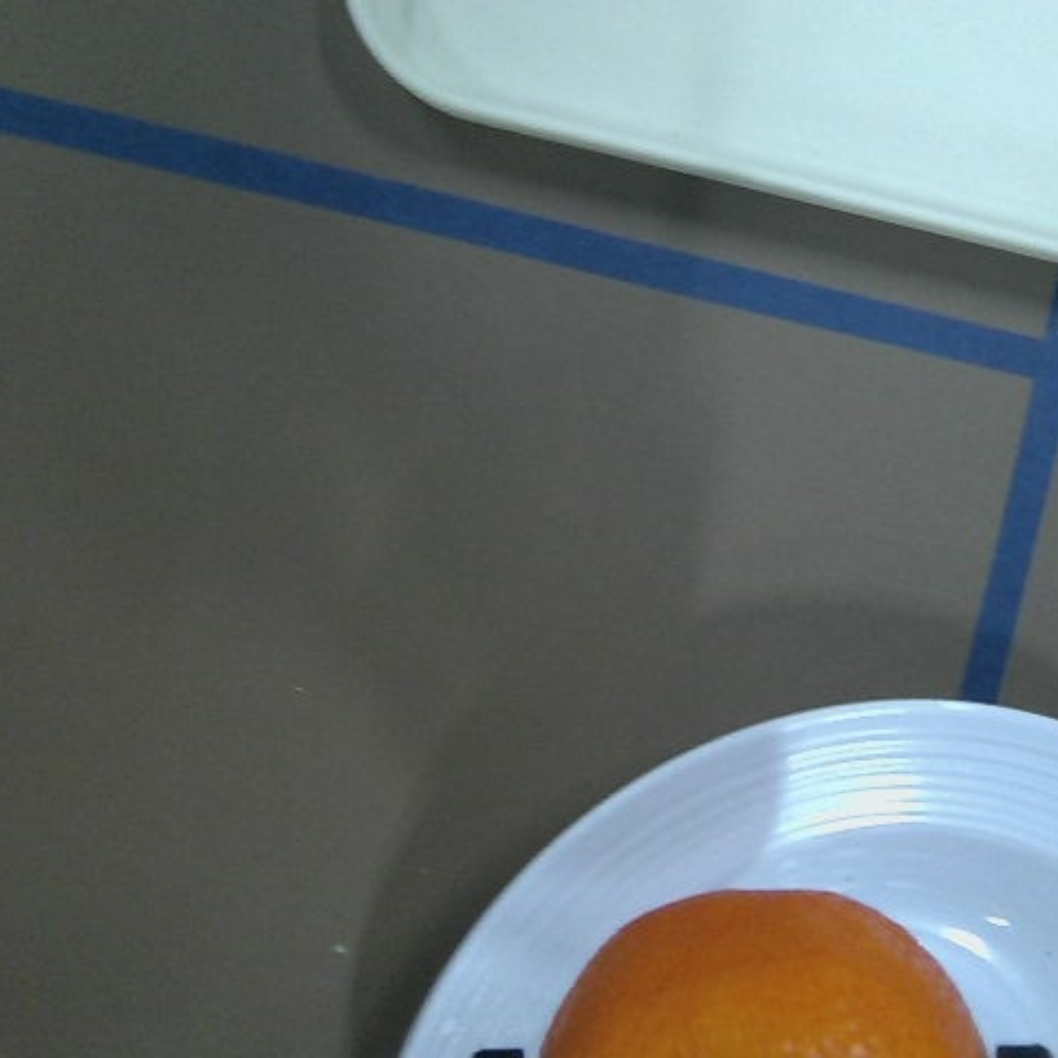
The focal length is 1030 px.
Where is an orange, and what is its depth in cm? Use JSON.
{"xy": [765, 984], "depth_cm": 14.8}
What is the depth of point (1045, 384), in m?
0.256
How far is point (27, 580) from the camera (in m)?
0.231
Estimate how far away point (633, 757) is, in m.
0.247
